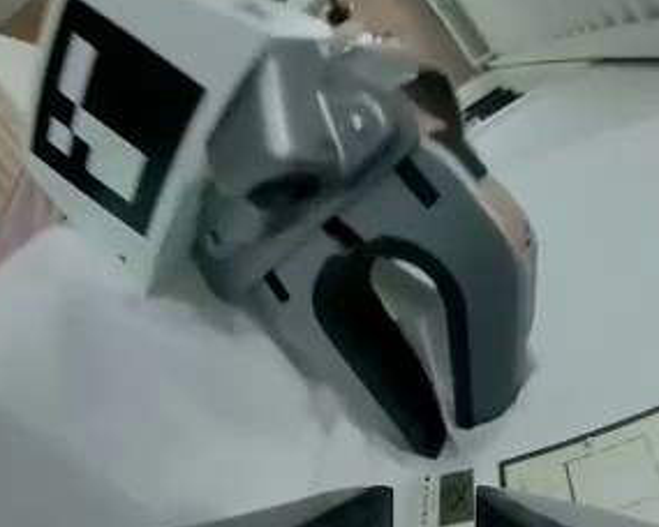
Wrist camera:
The nearer to the camera, of the spot at 646,21 and the spot at 218,253, is the spot at 218,253.
The spot at 364,149 lies at roughly 107 millimetres from the camera.
From the lens, the spot at 186,156 is about 109 millimetres away.
From the lens, the spot at 116,246 is about 133 millimetres away.
The camera's distance to the spot at 544,15 comes out to 2152 millimetres.
The spot at 237,105 has a depth from the camera of 99 millimetres.
Measured in 3D, the distance from the spot at 116,246 to the spot at 544,15 is 3270 millimetres.
